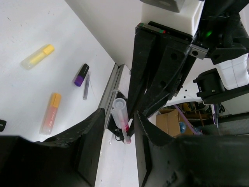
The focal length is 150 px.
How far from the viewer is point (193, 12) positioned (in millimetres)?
134

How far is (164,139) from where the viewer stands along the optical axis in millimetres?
76

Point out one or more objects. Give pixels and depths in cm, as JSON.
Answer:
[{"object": "thin red pen", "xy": [120, 115], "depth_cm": 14.5}]

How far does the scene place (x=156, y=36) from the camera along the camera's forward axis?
15.3cm

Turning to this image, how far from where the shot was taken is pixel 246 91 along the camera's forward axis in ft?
1.281

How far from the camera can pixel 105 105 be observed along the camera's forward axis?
62.5 centimetres

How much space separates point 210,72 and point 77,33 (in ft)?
1.631

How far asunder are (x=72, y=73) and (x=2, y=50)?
7.97 inches

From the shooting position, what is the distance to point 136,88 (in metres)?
0.178

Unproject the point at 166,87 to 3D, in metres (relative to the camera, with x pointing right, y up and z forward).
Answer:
(0.053, 0.009, 0.195)

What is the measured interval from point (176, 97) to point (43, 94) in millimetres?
396

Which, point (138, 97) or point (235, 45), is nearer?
point (138, 97)

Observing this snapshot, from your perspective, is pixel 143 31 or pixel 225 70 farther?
pixel 225 70

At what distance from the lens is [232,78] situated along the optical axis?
357 millimetres

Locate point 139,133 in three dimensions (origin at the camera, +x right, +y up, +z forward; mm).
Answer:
(9, -24, 93)

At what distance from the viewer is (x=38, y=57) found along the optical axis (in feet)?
1.394

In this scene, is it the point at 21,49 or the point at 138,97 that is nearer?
the point at 138,97

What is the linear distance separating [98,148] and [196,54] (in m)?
0.132
